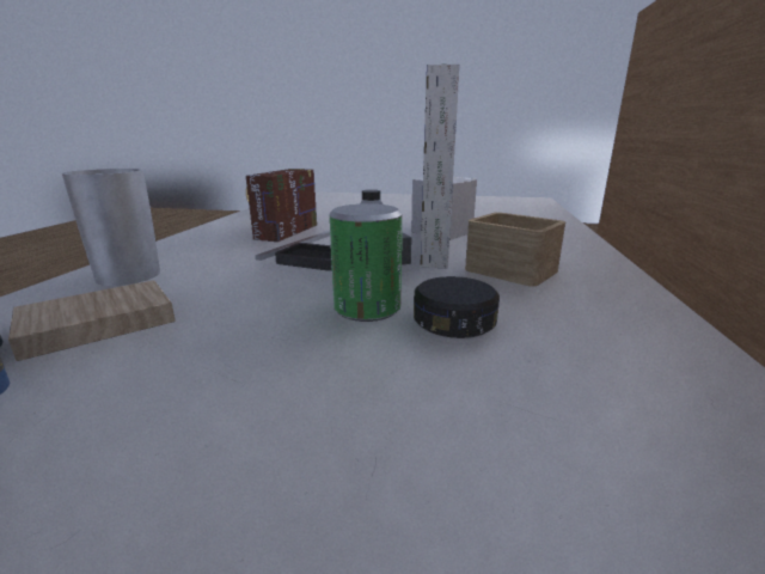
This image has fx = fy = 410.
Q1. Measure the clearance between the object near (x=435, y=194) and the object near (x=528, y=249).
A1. 24 mm

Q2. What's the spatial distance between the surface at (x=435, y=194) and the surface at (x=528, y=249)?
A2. 141 mm

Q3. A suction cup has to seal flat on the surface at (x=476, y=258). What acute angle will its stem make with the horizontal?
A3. 0 degrees

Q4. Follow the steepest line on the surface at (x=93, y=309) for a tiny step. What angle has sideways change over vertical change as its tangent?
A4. 90 degrees

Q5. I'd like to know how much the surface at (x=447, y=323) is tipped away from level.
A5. 90 degrees

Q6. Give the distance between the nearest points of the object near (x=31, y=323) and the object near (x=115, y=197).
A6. 71 mm

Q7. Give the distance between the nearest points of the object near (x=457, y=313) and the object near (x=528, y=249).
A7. 105 mm

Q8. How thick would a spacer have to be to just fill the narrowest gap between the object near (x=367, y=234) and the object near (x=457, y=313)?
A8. 17 mm

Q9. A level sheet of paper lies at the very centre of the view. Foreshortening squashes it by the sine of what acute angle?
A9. 21 degrees

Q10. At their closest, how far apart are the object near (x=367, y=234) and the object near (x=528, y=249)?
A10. 149 mm

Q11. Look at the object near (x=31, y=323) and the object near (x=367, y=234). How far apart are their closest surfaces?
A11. 163 mm

